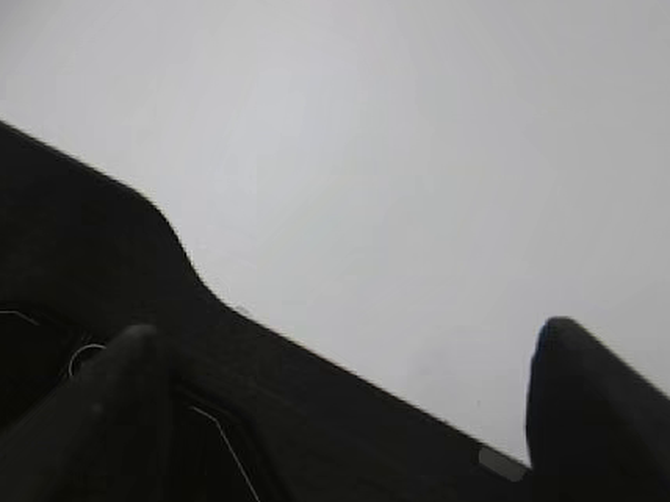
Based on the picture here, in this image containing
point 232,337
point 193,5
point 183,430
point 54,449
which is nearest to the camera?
point 54,449

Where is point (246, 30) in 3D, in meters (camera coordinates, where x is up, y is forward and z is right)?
(0.093, 0.323, -0.037)

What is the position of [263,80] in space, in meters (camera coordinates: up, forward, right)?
(0.071, 0.318, -0.030)

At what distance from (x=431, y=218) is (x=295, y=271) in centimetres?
5.8

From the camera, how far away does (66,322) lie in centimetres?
96.8

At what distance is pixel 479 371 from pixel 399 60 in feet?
0.43

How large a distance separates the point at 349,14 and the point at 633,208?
0.466 ft

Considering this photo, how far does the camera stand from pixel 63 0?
326 mm

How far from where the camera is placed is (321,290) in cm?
30.0

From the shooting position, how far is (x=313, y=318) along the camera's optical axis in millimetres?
297

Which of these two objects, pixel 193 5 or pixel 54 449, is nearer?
pixel 54 449

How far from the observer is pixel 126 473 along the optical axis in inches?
4.02

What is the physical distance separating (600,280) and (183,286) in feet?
2.44

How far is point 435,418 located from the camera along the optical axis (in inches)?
12.24

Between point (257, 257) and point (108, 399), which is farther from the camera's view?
point (257, 257)

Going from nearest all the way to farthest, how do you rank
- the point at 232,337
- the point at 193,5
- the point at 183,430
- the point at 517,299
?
1. the point at 517,299
2. the point at 193,5
3. the point at 183,430
4. the point at 232,337

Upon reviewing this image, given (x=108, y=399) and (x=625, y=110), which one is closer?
(x=108, y=399)

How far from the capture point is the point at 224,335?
3.194 ft

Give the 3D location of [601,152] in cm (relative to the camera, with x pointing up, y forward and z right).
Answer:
(4.0, 31.0, 10.9)

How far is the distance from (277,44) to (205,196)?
0.07 metres

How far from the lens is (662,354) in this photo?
0.29m

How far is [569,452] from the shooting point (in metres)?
0.10

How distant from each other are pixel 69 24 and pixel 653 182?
0.819 feet
